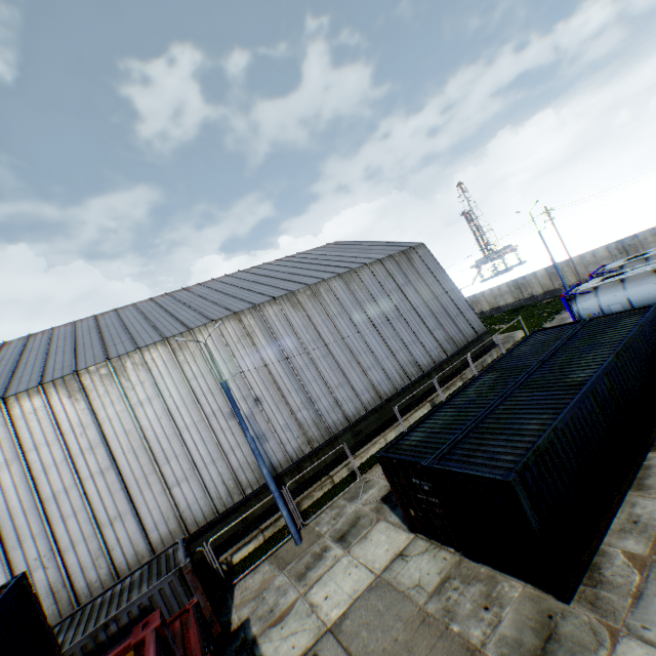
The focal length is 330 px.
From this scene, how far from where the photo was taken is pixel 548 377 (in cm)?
1168

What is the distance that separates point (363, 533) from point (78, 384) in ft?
49.7

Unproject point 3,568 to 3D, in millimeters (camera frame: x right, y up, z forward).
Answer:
(-12703, -9412, 12844)

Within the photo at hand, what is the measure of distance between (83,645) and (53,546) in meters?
6.26

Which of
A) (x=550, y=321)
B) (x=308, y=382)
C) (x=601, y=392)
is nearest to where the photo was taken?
(x=601, y=392)

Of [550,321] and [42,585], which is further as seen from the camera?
[550,321]

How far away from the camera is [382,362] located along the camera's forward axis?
75.9 ft

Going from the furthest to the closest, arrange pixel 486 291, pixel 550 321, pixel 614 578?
pixel 486 291
pixel 550 321
pixel 614 578

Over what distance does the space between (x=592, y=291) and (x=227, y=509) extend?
25896 millimetres

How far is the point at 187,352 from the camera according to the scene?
61.7 ft

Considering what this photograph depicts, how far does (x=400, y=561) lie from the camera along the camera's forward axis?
421 inches

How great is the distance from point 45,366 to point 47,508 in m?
7.72

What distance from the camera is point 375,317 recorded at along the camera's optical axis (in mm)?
24672

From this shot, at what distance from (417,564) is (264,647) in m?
5.23

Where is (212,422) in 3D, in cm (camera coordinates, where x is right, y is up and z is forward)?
(-621, -511, 1767)

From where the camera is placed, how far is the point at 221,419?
17.9m

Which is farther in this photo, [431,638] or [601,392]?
[601,392]

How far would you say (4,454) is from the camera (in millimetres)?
14266

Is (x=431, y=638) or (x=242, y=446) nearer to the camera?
(x=431, y=638)

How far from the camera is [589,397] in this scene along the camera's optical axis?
9.66 metres

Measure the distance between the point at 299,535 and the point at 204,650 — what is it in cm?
817

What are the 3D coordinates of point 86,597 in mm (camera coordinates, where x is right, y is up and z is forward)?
(-9780, -10901, 13289)

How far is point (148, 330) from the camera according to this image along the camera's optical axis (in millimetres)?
20672
